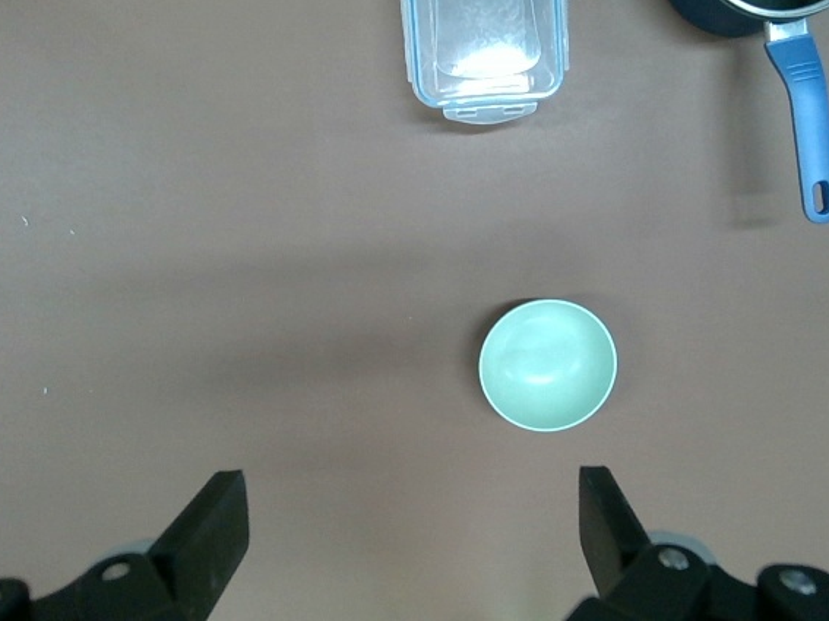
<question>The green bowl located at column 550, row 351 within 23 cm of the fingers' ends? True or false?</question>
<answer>false</answer>
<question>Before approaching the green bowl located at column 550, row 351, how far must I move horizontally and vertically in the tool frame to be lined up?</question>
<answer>right: 12.0 cm / down: 7.4 cm</answer>
